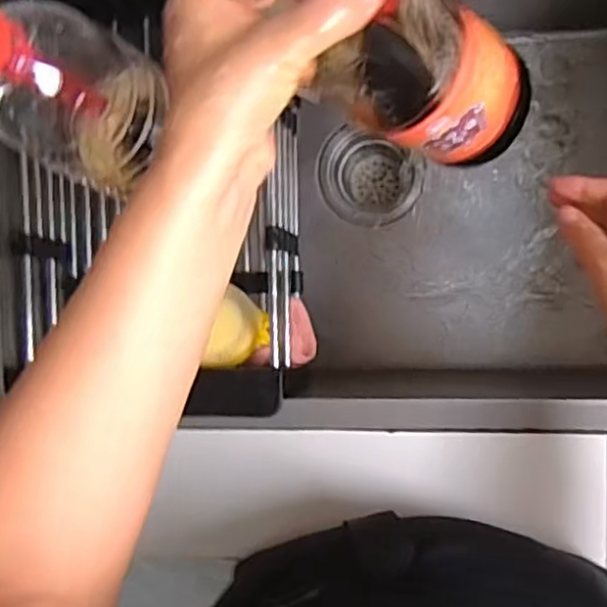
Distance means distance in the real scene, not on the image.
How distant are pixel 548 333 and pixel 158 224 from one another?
467 mm

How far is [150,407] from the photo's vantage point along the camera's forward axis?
1.024ft

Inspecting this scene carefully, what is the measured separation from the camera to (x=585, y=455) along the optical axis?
1.522 ft

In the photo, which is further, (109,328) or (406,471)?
(406,471)

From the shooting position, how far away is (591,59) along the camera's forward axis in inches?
25.67

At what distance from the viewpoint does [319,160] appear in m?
0.720

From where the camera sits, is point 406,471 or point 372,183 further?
point 372,183

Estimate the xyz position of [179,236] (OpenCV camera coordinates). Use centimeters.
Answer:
(-5.3, -2.9, 31.3)

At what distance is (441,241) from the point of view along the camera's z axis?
26.87 inches

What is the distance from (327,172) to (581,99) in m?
0.261

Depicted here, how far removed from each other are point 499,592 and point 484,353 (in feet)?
1.161

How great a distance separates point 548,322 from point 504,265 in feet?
0.235

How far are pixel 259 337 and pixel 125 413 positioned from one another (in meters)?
0.260

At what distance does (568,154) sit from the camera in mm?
661

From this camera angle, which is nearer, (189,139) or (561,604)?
(189,139)

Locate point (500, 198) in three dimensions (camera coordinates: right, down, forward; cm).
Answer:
(19.9, -10.3, 67.3)

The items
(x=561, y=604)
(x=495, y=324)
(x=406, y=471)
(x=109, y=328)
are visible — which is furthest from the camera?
(x=495, y=324)

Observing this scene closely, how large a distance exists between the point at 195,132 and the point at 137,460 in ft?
0.487

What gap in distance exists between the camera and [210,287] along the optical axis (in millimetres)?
326

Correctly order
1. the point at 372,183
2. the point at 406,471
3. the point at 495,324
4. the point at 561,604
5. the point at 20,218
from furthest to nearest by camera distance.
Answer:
the point at 372,183
the point at 495,324
the point at 20,218
the point at 406,471
the point at 561,604

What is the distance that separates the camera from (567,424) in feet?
1.515

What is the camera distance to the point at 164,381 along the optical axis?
0.316 metres

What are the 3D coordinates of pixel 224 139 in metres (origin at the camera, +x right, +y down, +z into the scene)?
(-0.033, -0.071, 0.314)
